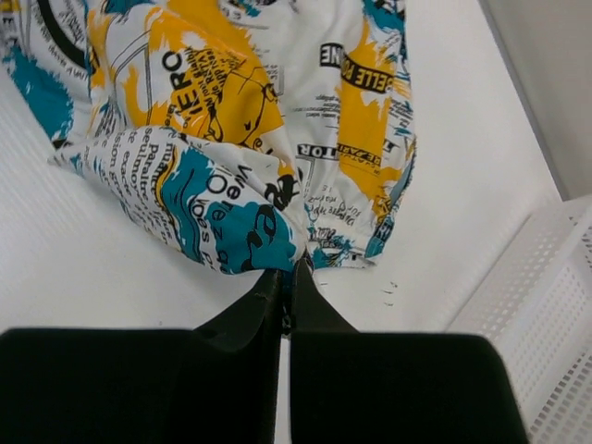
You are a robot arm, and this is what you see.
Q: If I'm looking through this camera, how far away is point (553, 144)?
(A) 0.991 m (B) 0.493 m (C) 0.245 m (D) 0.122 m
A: (B) 0.493 m
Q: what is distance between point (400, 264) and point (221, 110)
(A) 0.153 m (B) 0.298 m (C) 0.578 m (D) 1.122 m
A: (B) 0.298 m
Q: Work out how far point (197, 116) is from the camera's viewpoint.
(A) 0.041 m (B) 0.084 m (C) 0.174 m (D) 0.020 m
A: (C) 0.174 m
